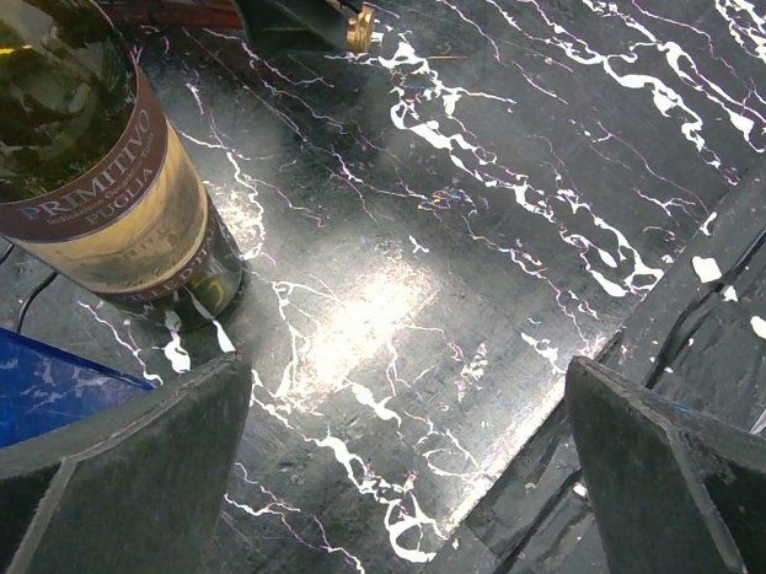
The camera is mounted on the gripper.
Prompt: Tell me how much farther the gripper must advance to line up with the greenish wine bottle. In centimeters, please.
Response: About 4.6 centimeters.

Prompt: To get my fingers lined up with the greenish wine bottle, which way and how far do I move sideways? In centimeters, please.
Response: 10.2 centimeters left.

